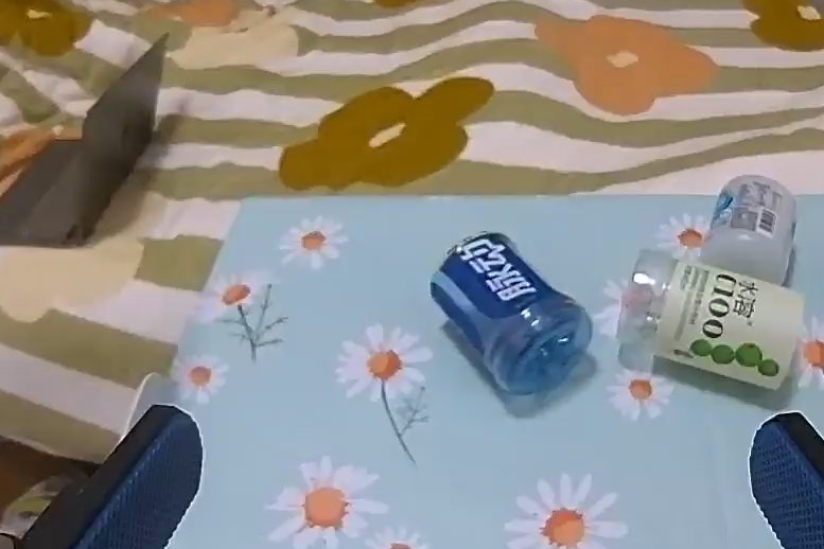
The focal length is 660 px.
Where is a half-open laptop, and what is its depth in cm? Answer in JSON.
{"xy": [82, 173], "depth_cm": 71.3}
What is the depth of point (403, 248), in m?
0.48
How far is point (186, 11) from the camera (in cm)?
119.2
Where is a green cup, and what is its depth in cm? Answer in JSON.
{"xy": [713, 323], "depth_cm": 35.4}
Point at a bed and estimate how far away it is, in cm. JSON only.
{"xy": [379, 77], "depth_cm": 101.5}
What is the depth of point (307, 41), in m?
1.12
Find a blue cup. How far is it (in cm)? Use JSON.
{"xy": [511, 313], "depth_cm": 35.9}
